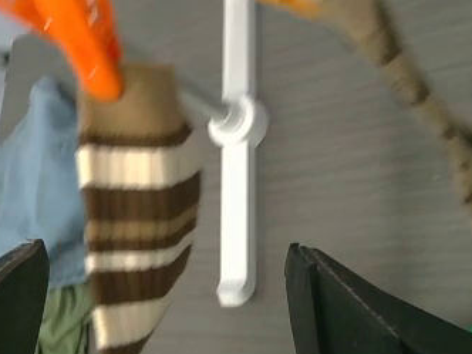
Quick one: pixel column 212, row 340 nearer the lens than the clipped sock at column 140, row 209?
No.
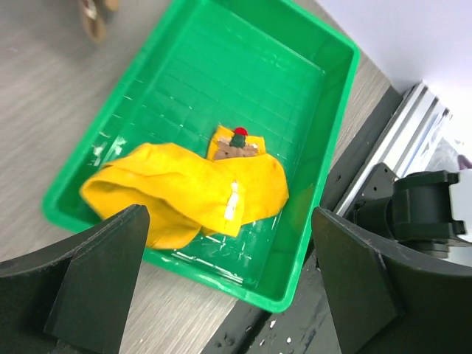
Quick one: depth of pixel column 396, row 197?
32 cm.
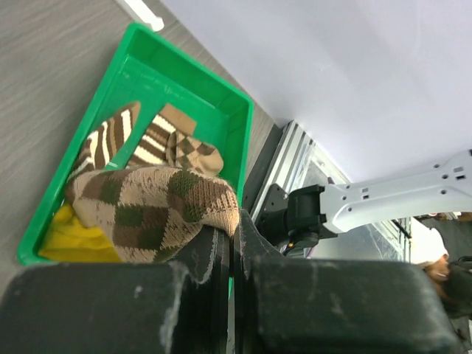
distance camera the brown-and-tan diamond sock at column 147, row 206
14 cm.
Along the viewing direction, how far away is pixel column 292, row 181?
65 cm.
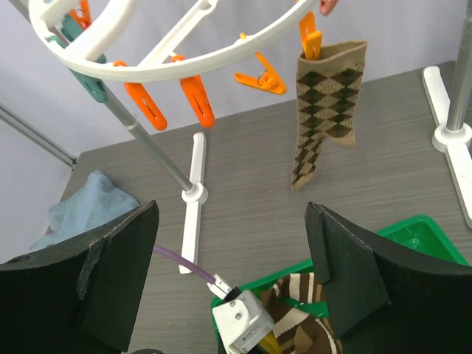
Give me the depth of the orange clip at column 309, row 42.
28 cm.
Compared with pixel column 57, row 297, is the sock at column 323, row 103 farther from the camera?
Yes.
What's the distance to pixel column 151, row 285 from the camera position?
61 cm.
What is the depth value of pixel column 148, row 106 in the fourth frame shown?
29 cm.
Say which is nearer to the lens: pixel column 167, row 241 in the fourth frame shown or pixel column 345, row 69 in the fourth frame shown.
Pixel column 345, row 69 in the fourth frame shown.
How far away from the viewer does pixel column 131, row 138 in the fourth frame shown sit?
91 cm.
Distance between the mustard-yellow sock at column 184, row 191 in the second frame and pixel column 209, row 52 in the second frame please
22 cm.
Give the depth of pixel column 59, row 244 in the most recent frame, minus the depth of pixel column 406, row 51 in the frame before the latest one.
-45 cm.
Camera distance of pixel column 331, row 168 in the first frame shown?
53 cm.
